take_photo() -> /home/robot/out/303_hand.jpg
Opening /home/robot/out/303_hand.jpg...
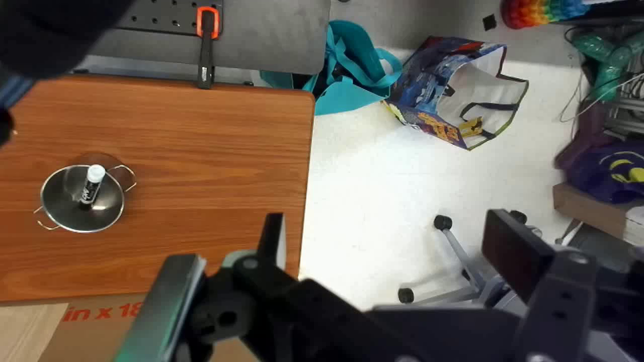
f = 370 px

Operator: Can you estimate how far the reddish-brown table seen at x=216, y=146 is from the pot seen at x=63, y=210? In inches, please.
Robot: 8.8
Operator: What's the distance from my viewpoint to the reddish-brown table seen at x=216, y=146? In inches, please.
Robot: 21.7
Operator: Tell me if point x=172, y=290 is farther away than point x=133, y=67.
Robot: Nope
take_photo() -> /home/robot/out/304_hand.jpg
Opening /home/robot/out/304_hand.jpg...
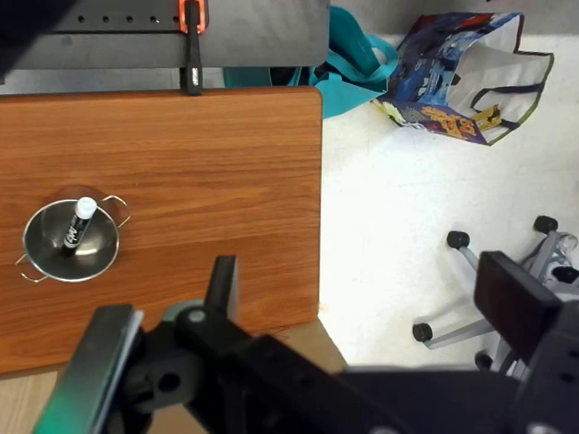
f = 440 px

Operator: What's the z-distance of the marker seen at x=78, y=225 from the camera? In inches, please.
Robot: 18.6
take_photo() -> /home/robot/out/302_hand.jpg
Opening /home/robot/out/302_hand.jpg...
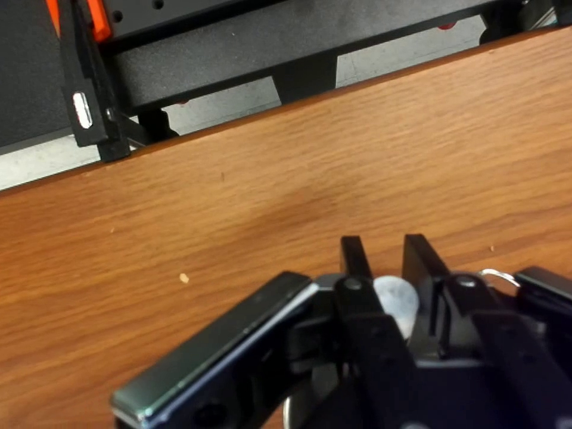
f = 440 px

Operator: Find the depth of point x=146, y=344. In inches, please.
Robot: 9.3
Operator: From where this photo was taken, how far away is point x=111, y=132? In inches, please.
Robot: 8.9
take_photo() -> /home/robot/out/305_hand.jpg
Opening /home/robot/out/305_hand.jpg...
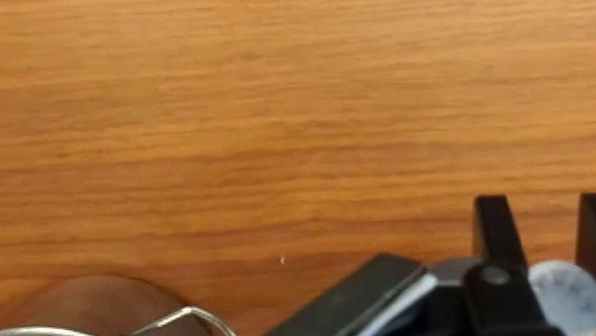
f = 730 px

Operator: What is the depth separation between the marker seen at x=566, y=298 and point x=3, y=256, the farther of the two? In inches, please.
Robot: 5.1
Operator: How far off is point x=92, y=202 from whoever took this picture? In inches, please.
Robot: 10.6
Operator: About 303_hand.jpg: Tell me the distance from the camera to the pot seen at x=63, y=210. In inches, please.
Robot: 19.9
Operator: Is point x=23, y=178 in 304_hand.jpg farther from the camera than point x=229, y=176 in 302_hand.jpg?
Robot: Yep
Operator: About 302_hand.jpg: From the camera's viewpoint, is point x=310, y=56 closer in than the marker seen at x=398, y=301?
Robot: Nope
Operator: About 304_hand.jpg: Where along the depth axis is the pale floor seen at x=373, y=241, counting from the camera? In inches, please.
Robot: 58.4
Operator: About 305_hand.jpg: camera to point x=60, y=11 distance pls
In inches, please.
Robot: 10.3
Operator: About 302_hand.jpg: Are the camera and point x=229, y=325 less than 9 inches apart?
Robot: Yep
